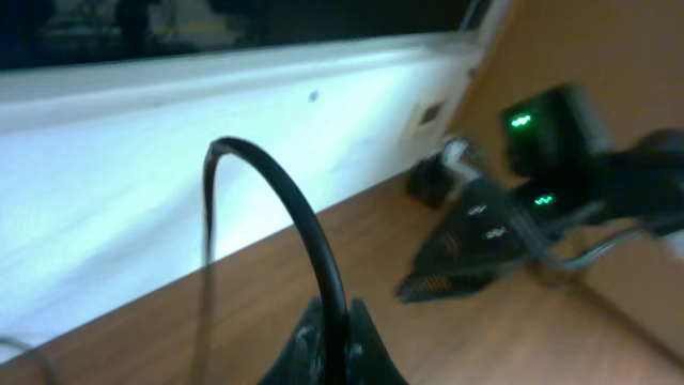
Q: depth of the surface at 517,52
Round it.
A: About 88 cm
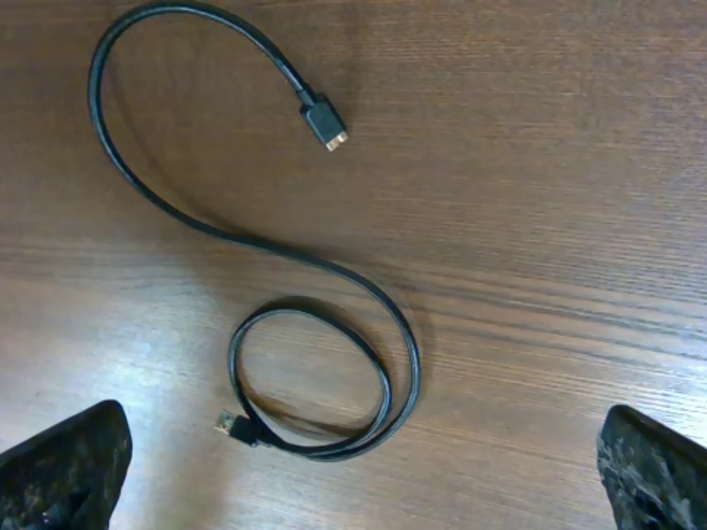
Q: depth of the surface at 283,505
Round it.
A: About 35 cm
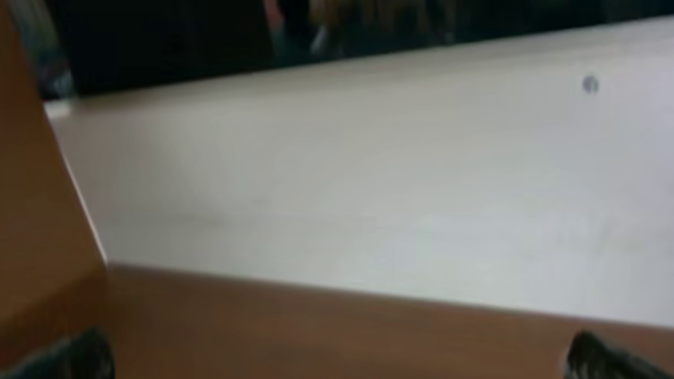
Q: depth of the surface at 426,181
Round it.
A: About 68 cm
